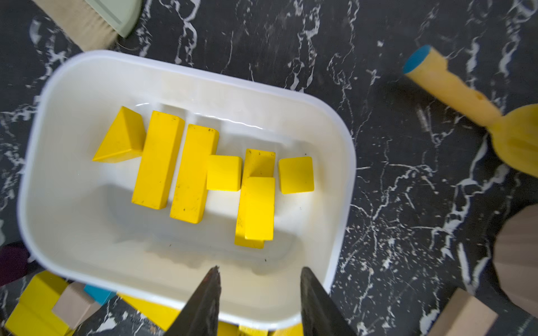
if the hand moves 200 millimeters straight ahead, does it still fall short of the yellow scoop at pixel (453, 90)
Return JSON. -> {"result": false}
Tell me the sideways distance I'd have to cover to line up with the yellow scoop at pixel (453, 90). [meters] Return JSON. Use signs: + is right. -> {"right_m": 0.18}
